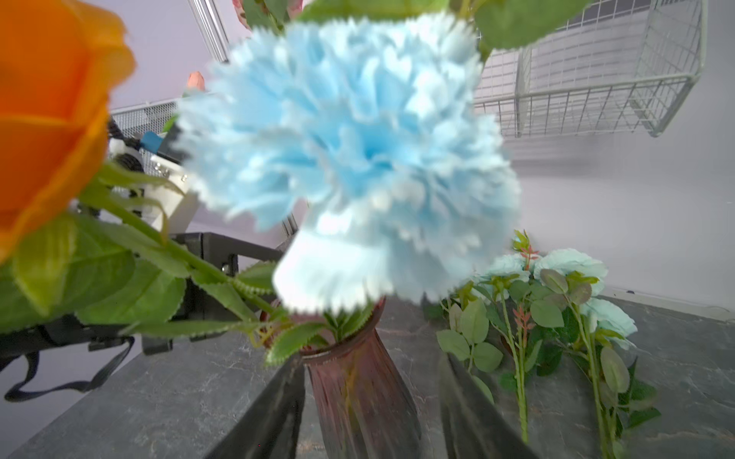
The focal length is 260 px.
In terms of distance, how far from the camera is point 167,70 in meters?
0.564

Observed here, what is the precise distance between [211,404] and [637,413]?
52.6cm

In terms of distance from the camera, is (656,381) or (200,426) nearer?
(656,381)

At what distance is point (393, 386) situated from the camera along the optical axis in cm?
26.1

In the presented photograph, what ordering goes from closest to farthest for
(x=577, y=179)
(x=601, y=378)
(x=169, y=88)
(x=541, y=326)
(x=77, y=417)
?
(x=601, y=378)
(x=541, y=326)
(x=577, y=179)
(x=77, y=417)
(x=169, y=88)

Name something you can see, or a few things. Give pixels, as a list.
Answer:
- blue carnation [350, 151]

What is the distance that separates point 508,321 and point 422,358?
13.1 cm

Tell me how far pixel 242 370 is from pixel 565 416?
448 millimetres

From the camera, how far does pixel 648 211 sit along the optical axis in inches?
12.94

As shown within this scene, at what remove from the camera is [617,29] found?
29.3cm

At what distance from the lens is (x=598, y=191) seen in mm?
352

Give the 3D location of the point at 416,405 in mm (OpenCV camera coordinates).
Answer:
(62, 213, 324)

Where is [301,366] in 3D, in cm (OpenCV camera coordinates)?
(-2.3, 4.7, 9.1)

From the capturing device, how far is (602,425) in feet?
0.840

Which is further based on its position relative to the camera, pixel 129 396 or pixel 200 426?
pixel 129 396

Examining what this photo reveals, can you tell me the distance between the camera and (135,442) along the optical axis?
0.368 m

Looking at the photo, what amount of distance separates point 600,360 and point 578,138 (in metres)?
0.255

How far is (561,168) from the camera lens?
1.200 feet
